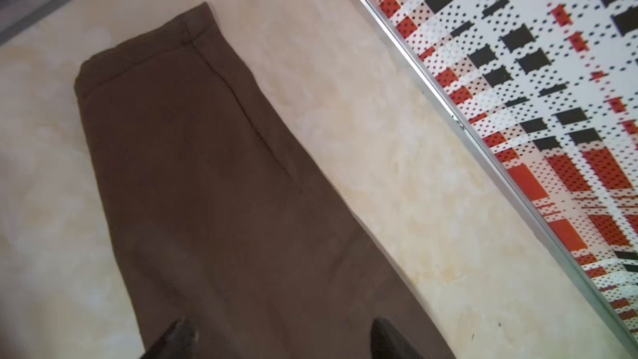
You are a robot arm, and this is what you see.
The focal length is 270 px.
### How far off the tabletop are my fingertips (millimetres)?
The drop is 97 mm.

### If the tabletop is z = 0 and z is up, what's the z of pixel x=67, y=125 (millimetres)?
It's 0 mm up.

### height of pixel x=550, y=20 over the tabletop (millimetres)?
Its height is 90 mm.

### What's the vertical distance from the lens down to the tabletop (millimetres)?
It's 190 mm up.

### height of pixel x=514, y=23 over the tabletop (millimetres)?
It's 68 mm up.

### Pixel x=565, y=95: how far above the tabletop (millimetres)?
Its height is 69 mm.

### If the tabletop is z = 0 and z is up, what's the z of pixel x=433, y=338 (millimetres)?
It's 0 mm up.

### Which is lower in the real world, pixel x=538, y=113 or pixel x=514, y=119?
It's pixel x=514, y=119.

